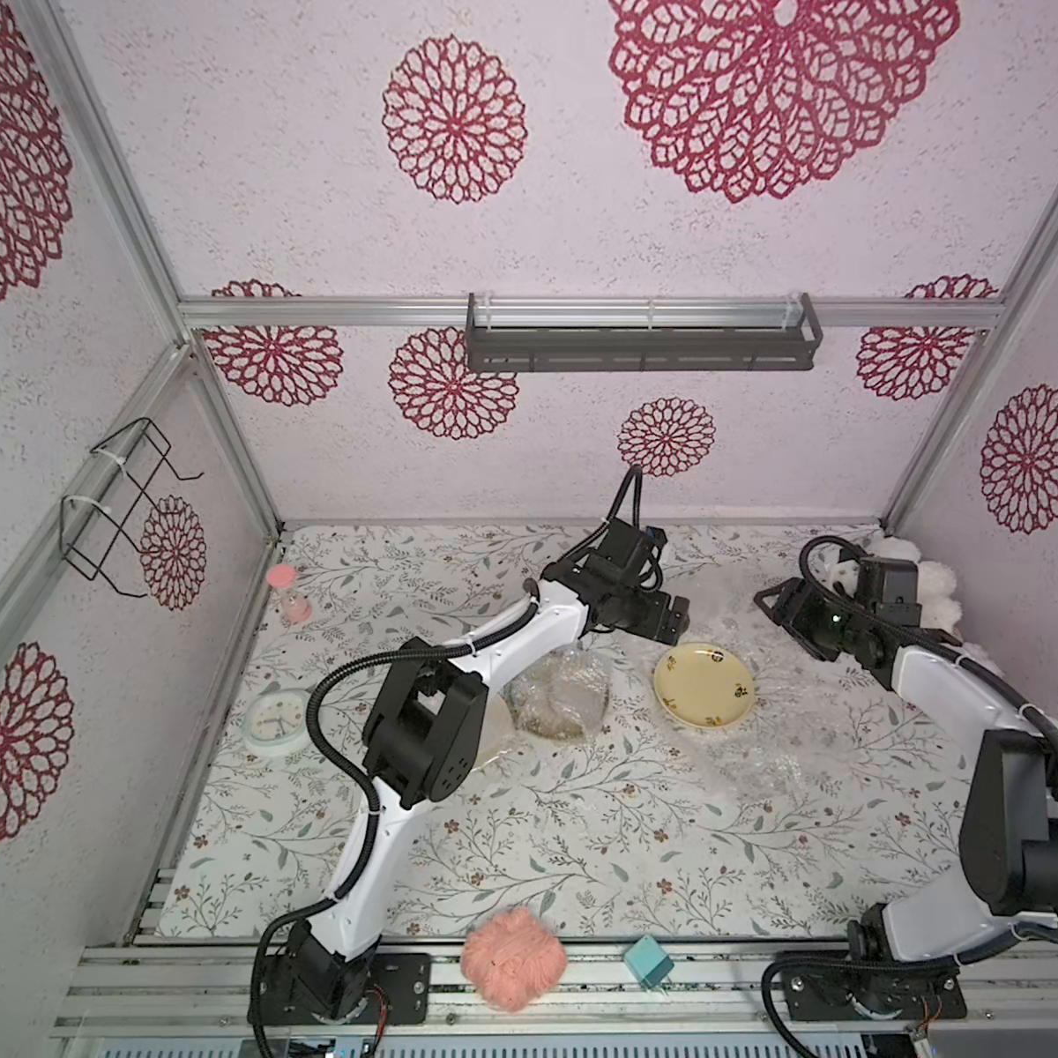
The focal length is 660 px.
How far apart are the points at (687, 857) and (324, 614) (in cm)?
68.9
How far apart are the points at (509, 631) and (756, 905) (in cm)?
49.7
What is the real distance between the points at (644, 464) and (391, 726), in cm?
76.0
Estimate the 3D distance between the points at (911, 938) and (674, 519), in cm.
77.4
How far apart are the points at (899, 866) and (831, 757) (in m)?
0.154
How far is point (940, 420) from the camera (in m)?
1.093
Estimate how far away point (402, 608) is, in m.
1.115
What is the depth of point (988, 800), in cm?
48.4
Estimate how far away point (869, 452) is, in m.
1.159
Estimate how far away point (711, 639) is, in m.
1.075
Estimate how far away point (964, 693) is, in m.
0.563
